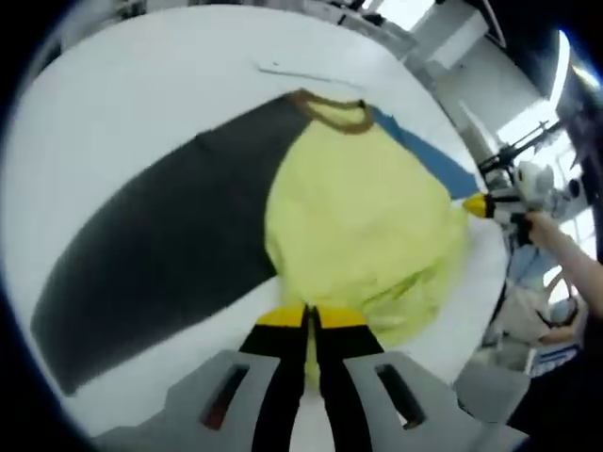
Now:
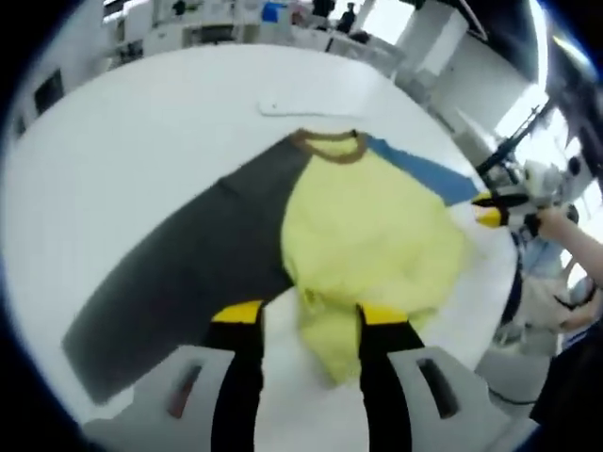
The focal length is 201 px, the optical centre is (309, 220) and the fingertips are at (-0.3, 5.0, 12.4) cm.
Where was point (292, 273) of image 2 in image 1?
[275, 259]
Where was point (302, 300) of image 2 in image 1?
[284, 294]
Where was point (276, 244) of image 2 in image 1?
[259, 221]
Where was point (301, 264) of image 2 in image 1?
[288, 249]
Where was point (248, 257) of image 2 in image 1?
[222, 235]
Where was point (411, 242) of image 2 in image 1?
[414, 234]
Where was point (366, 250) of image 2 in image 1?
[366, 239]
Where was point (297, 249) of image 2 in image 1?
[284, 229]
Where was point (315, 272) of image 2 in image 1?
[303, 260]
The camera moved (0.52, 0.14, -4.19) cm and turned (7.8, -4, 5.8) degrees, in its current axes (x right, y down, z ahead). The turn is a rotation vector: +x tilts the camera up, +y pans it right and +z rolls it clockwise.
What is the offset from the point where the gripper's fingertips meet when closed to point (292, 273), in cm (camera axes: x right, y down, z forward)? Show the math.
In image 1: (275, 259)
Lens distortion: small
Corrected for the turn = (275, 259) rotated by (-7.8, 4, -5.8) degrees = (294, 291)
Disparity in y = 291 − 273 = 18 px
Pixels from centre = 291 − 220 = 71 px
Depth = (focal length × move down − pixels from centre × move ahead) ÷ disparity = (201 × 0.14 − 71 × (-4.19)) ÷ 18 = (28.14 − (-297.49)) ÷ 18 = 325.63 ÷ 18 = 18.1 cm
Right of the camera ≈ -1.6 cm
Down from the camera ≈ 5.0 cm
Offset = (right, down, depth) − fingertips = (-1.6, 5.0, 18.1) − (-0.3, 5.0, 12.4) = (-1.3, 0.0, 5.7) cm
If I closed now, would that point be between the fingertips? no
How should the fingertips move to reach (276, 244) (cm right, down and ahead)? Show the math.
In image 1: (259, 221)
Lens distortion: small
Corrected for the turn = (259, 221) rotated by (-7.8, 4, -5.8) degrees = (275, 253)
Disparity in y = 253 − 244 = 9 px, too small to triangulate
Estimated depth ≈ 20.4 cm
Right of the camera = (x − centre x) × depth ÷ focal length = (276 − 309) × 20.4 ÷ 201 = -3.3 cm
Down from the camera = (y − centre y) × depth ÷ focal length = (244 − 220) × 20.4 ÷ 201 = 2.4 cm
Offset = (right, down, depth) − fingertips = (-3.3, 2.4, 20.4) − (-0.3, 5.0, 12.4) = (-3.0, -2.6, 8.0) cm
If I closed now, would that point be between the fingertips? no
